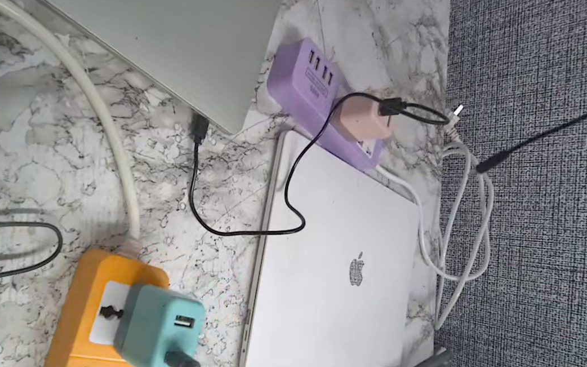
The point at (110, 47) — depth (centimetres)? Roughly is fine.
roughly 22 centimetres
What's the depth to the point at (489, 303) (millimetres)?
roughly 675 millimetres
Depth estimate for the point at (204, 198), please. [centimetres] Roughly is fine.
roughly 29 centimetres
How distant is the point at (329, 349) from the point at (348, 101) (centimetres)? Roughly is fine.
roughly 24 centimetres
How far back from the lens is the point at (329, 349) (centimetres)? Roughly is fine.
roughly 40 centimetres
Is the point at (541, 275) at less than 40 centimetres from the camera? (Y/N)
N
